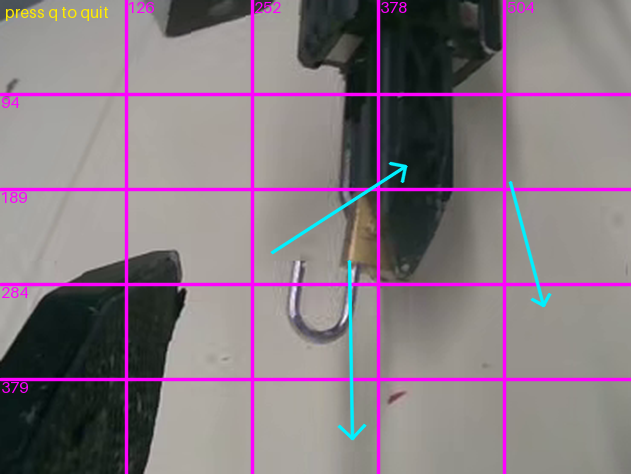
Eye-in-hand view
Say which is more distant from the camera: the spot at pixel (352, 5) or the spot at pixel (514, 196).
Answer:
the spot at pixel (514, 196)
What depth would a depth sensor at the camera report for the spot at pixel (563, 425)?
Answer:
approximately 18.7 centimeters
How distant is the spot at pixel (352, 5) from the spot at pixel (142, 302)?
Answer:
approximately 12.6 centimeters
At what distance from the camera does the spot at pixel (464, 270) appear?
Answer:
approximately 23.4 centimeters
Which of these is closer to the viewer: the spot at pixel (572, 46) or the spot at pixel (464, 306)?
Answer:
the spot at pixel (464, 306)
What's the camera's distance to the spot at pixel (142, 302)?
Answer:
approximately 8.9 centimeters
